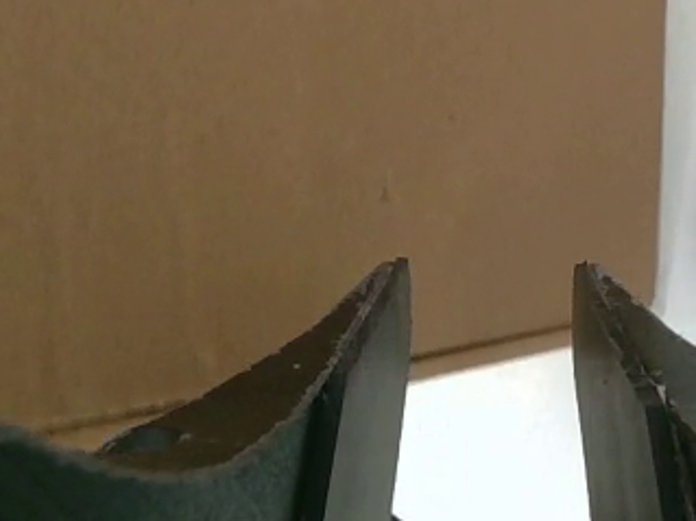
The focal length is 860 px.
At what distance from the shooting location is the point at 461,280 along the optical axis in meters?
0.186

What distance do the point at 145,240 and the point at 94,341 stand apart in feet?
0.057

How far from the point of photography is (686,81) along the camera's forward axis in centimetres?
21.1

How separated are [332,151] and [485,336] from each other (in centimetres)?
5.8

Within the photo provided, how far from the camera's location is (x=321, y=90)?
0.529 feet

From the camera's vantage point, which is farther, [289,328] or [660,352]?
[289,328]

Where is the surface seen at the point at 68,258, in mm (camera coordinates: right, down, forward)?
(-42, -1, 141)

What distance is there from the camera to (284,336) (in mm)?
164

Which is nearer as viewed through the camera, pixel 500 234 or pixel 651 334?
pixel 651 334

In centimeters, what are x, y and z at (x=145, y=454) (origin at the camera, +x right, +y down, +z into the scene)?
(-1.6, 1.6, 7.5)

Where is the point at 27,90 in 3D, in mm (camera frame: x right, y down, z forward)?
(-47, -26, 134)

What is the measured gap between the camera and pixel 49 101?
0.446 feet

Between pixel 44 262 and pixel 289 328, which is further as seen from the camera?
pixel 289 328

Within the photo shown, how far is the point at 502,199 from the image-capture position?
19.0cm

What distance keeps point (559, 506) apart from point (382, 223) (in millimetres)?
129

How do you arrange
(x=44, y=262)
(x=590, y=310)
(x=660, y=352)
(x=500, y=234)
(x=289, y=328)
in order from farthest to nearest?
1. (x=500, y=234)
2. (x=289, y=328)
3. (x=44, y=262)
4. (x=590, y=310)
5. (x=660, y=352)

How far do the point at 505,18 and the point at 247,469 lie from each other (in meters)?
0.141

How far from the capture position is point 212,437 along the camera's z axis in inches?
3.16

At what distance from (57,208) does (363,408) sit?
2.54 inches

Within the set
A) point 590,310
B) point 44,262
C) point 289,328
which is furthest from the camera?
point 289,328

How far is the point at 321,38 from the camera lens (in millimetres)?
160

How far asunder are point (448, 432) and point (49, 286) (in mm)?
176

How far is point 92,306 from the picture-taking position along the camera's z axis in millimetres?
144
